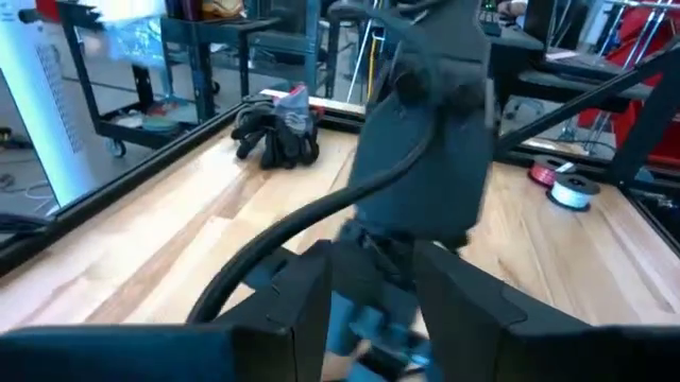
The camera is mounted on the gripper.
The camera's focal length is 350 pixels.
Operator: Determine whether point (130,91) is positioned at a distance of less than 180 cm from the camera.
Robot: no
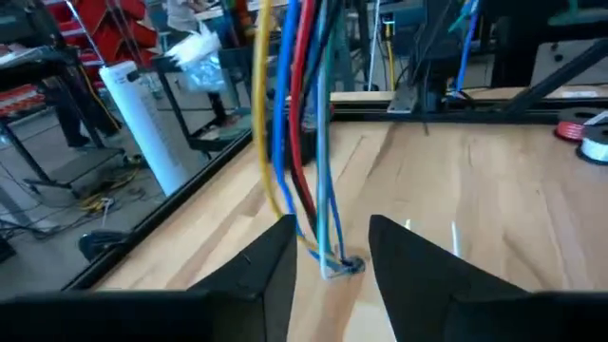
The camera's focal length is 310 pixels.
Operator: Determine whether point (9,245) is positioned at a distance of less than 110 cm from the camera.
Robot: no
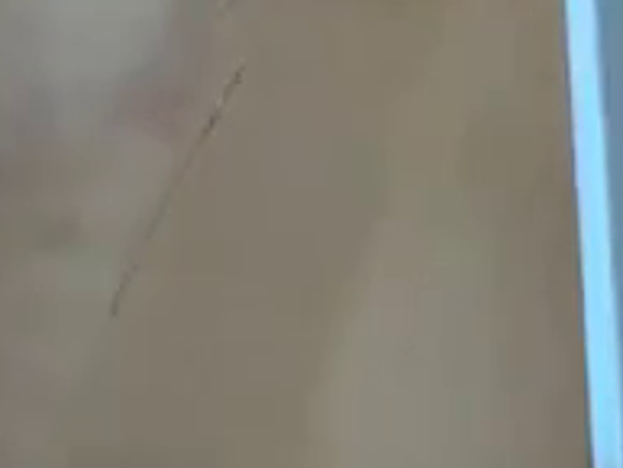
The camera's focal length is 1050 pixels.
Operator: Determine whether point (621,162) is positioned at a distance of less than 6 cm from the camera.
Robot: no
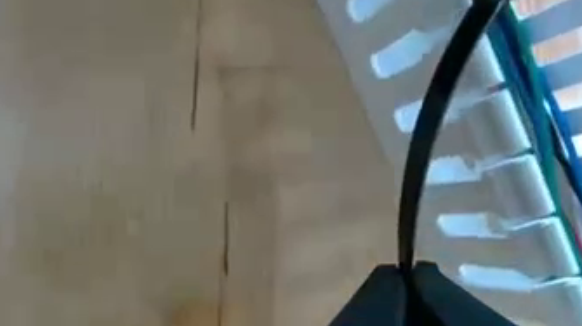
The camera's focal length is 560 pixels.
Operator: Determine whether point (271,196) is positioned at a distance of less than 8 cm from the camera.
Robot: no
